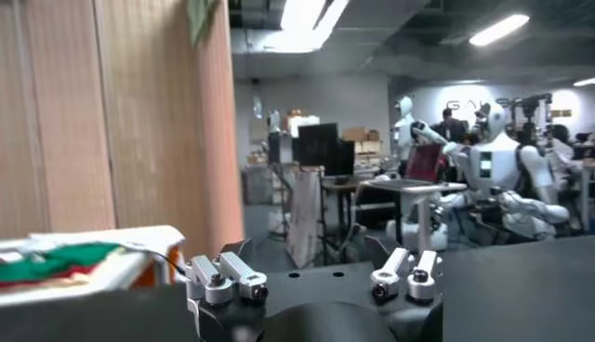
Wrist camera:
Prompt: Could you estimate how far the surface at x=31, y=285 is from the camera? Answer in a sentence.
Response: From where the picture was taken, the surface at x=31, y=285 is about 60.2 centimeters away.

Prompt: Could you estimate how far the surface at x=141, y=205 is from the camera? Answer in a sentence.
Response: From where the picture was taken, the surface at x=141, y=205 is about 168.4 centimeters away.

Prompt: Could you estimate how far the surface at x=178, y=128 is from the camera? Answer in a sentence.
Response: From where the picture was taken, the surface at x=178, y=128 is about 179.5 centimeters away.

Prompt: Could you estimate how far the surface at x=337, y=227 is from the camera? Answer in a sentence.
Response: From where the picture was taken, the surface at x=337, y=227 is about 244.8 centimeters away.

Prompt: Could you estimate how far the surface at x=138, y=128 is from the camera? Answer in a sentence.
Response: From where the picture was taken, the surface at x=138, y=128 is about 166.5 centimeters away.

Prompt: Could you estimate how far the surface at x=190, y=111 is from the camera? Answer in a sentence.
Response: From where the picture was taken, the surface at x=190, y=111 is about 183.0 centimeters away.

